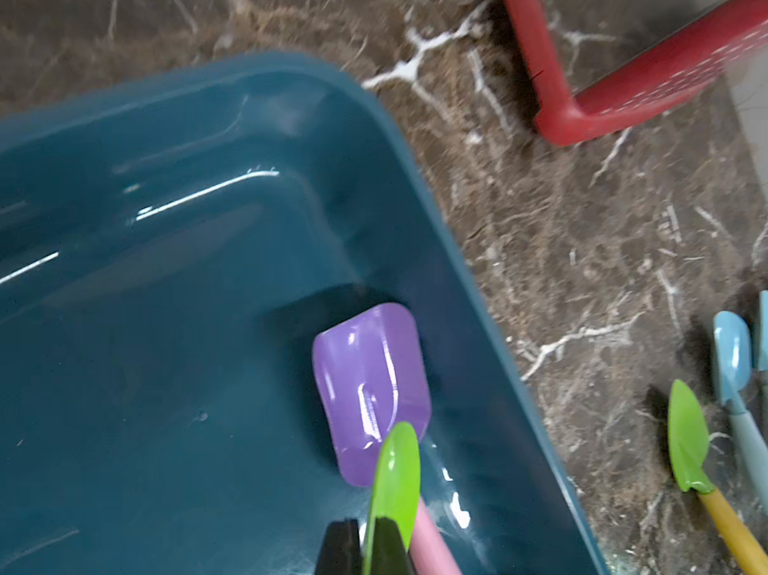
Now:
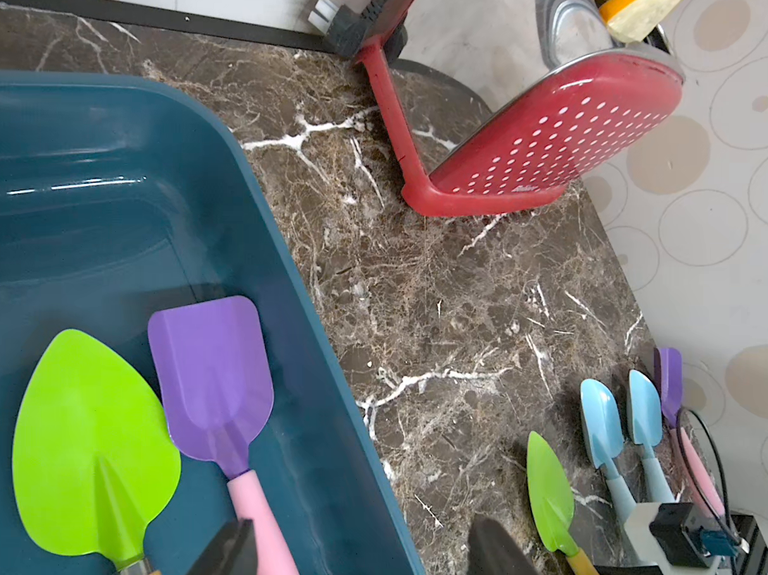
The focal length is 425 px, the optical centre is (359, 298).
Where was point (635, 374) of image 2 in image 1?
[766, 296]
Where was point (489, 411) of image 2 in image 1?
[623, 365]
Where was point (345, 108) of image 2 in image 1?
[459, 7]
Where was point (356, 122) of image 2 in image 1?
[473, 25]
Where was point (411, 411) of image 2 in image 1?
[551, 382]
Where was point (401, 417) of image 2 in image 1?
[542, 391]
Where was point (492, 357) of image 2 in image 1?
[625, 304]
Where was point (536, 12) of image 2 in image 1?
out of view
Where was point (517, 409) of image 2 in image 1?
[649, 357]
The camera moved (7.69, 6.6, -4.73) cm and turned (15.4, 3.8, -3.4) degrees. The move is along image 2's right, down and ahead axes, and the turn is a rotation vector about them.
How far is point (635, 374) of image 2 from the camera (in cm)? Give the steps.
Match in image 1: (766, 296)
Lens distortion: small
Corrected for the turn = (766, 296) rotated by (-15.4, -3.8, 3.4) degrees = (727, 433)
Shift in x = 727 - 635 = 92 px
Pixels from centre = 727 - 359 = 368 px
Depth = (focal length * move right - pixels from centre * move ahead) / shift = (425 * 7.69 - 368 * (-4.73)) / 92 = (3268.25 - (-1740.64)) / 92 = 5008.89 / 92 = 54.4 cm
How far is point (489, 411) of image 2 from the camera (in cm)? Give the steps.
Match in image 1: (623, 365)
Lens distortion: small, but non-square pixels can throw off triangulation
Depth by eye ~ 40.3 cm
